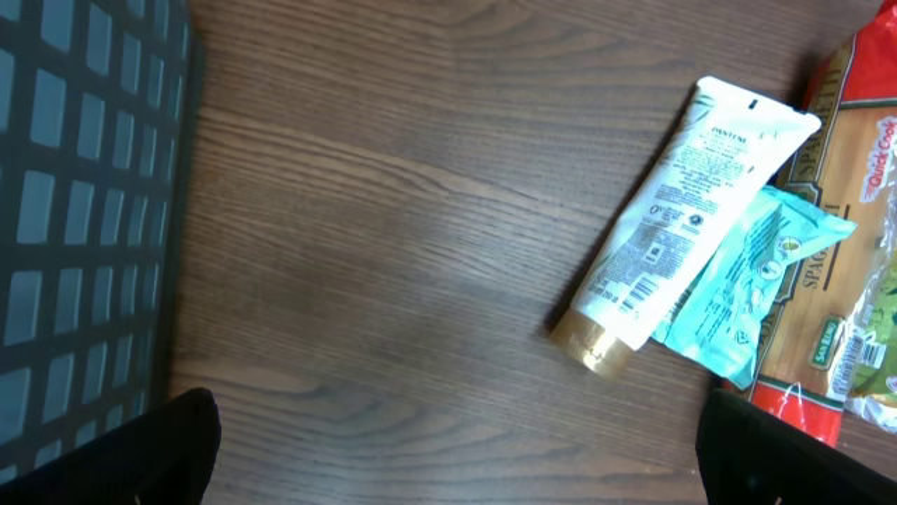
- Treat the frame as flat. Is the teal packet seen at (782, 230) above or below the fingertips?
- In the frame, the teal packet seen at (782, 230) is above the fingertips.
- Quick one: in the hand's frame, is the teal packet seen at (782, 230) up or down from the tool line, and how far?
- You'd move 3.7 cm down.
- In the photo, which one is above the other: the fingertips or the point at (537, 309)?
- The point at (537, 309) appears above the fingertips in the photo.
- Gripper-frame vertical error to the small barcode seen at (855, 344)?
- Move the gripper 9.1 cm down.
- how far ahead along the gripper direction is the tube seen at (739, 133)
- Estimated 22.1 cm.
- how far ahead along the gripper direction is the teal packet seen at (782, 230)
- Estimated 18.6 cm.
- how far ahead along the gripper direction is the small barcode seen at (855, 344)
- Estimated 14.3 cm.
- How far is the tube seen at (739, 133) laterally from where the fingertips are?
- About 18.4 cm to the right, I think.
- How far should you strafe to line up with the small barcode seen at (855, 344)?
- 23.7 cm to the right or so.
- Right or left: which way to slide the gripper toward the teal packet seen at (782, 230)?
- I'd say right.
